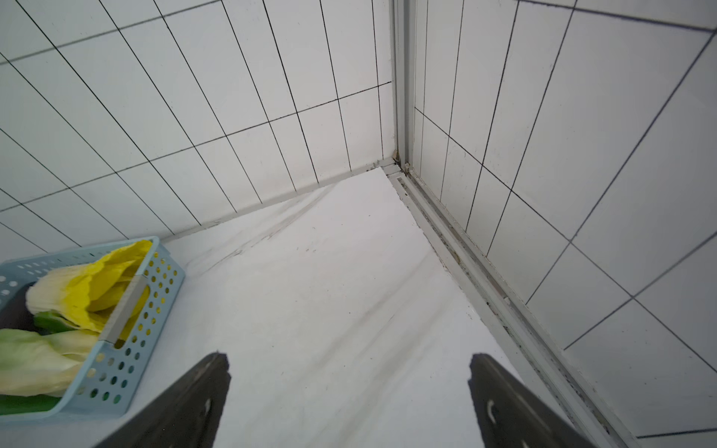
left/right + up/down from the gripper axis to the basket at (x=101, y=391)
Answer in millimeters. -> 265 millimeters to the left, 177 millimeters down.
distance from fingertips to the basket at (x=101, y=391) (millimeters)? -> 334 millimeters.
